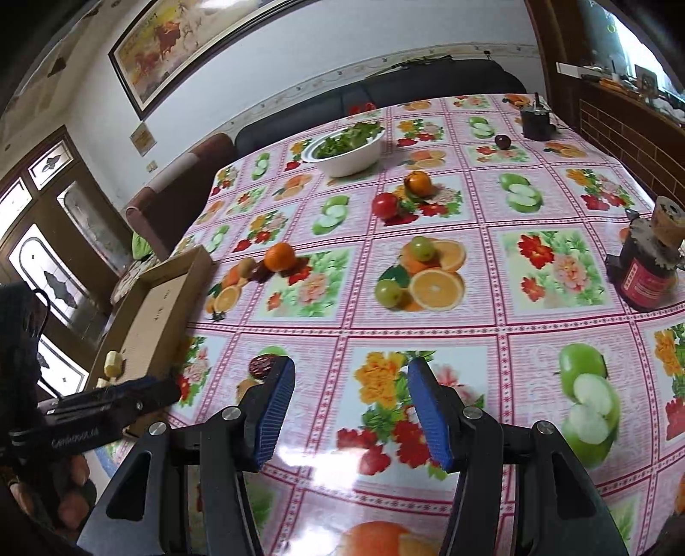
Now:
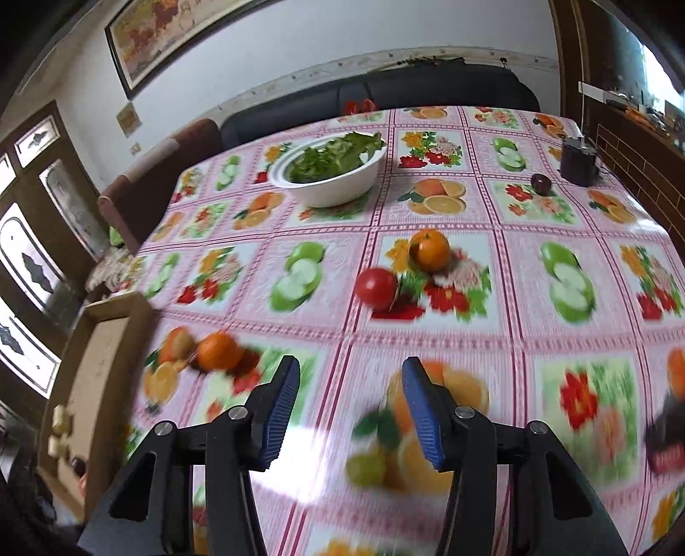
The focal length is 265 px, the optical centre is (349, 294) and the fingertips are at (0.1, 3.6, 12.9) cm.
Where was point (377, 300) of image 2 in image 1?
[388, 212]
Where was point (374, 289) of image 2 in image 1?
[384, 204]
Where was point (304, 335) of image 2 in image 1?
[340, 241]
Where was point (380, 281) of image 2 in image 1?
[388, 201]
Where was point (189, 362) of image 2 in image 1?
[251, 275]
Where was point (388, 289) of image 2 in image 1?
[393, 203]
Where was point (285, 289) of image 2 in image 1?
[323, 222]
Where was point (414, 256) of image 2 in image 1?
[407, 186]
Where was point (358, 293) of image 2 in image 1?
[375, 211]
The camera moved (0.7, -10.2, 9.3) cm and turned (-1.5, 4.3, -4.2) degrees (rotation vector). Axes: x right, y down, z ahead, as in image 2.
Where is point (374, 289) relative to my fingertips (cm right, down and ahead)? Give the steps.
In image 1: (384, 204)
Lens distortion: too large to triangulate
Depth by eye ≈ 18.6 cm
Right of the camera = (x - centre x) × depth / focal length = (374 - 349) × 18.6 / 265 = 1.8 cm
Down from the camera = (y - centre y) × depth / focal length = (289 - 294) × 18.6 / 265 = -0.4 cm
Offset = (right, down, depth) - fingertips = (1.8, -0.4, 18.6) - (0.1, 3.6, 12.9) = (1.7, -4.0, 5.7) cm
Would closing now pinch that exact spot? no
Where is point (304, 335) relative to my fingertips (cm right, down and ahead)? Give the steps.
In image 1: (340, 241)
Lens distortion: small
With the camera's turn undone = (340, 241) rotated by (1.5, -4.3, 4.2) degrees = (324, 232)
Shift in y = 232 - 335 = -103 px
Pixels from centre = 232 - 294 = -62 px
Depth = (focal length × move down - pixels from centre × move ahead) / shift = (265 × (-10.2) - (-62) × 9.3) / (-103) = (-2703 - (-576.6)) / (-103) = -2126.4 / (-103) = 20.6 cm
Right of the camera = (x - centre x) × depth / focal length = (304 - 349) × 20.6 / 265 = -3.5 cm
Down from the camera = (y - centre y) × depth / focal length = (335 - 294) × 20.6 / 265 = 3.2 cm
Offset = (right, down, depth) - fingertips = (-3.5, 3.2, 20.6) - (0.1, 3.6, 12.9) = (-3.6, -0.4, 7.7) cm
Would closing now pinch that exact spot? no
